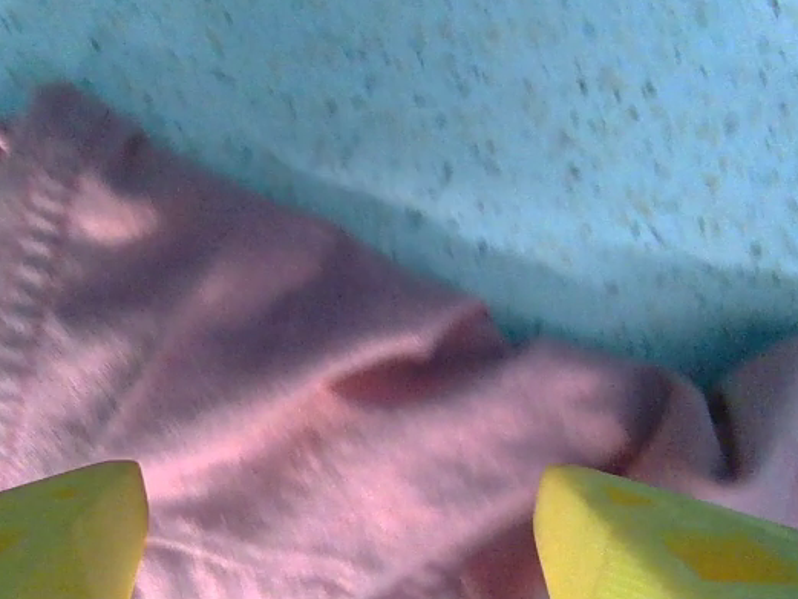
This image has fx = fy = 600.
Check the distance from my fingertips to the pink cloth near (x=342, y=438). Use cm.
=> 3.3cm
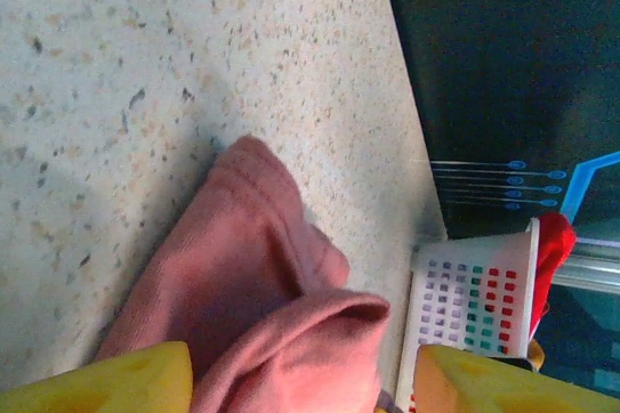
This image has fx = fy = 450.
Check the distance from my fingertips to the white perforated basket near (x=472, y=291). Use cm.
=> 33.9cm
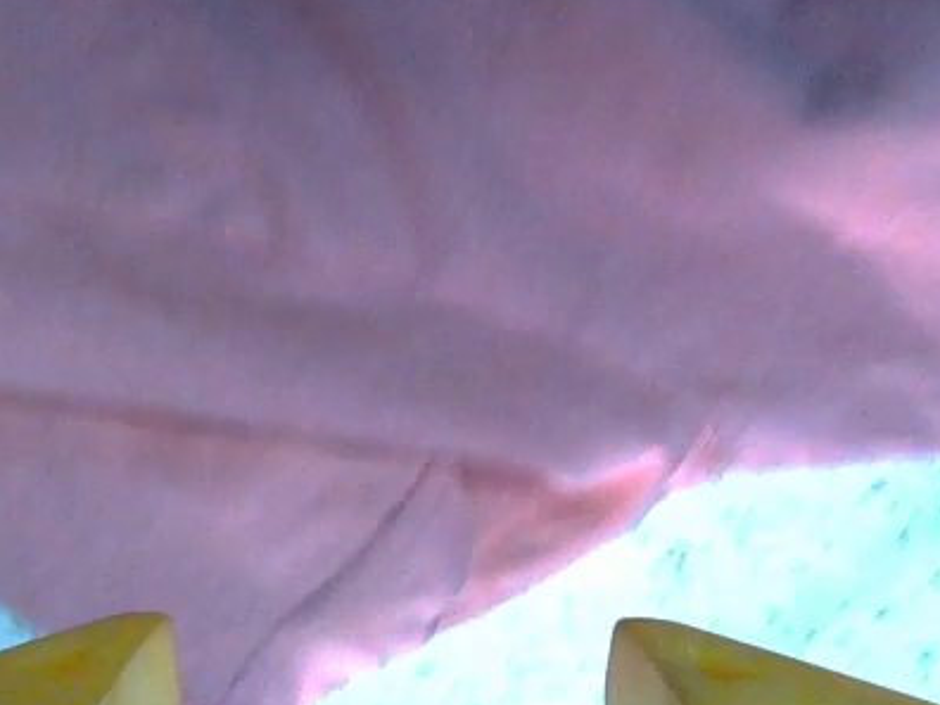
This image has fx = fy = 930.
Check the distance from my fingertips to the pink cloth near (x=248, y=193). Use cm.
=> 10.3cm
